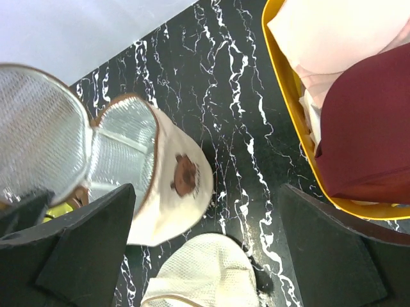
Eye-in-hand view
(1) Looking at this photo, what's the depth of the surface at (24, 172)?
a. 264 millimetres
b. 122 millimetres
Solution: a
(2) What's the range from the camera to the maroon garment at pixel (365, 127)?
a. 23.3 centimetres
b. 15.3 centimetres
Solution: a
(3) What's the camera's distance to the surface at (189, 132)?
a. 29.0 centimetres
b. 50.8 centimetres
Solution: b
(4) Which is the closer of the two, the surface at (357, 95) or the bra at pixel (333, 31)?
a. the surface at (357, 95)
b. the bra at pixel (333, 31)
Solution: a
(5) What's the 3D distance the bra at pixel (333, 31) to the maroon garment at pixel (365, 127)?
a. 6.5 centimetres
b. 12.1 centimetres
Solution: b
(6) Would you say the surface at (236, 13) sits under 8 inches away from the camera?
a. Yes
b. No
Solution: b
